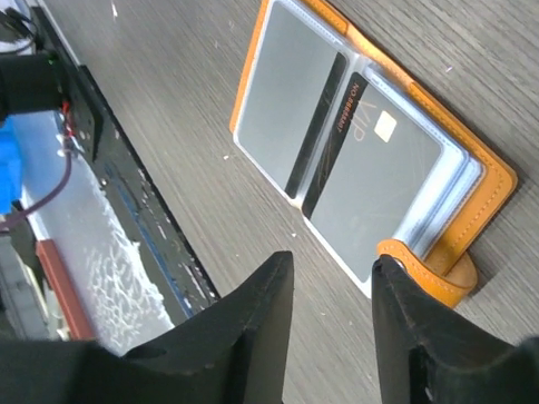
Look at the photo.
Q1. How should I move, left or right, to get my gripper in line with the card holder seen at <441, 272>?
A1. right

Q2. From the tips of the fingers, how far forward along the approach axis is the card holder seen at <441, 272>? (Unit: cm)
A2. 2.3

